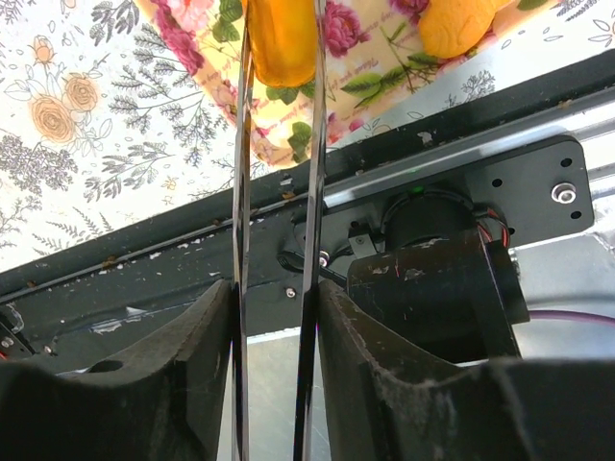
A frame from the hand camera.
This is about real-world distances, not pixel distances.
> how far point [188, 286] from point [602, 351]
36.2 centimetres.
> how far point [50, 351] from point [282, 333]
32.0 centimetres.
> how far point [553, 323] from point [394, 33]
25.9 centimetres.
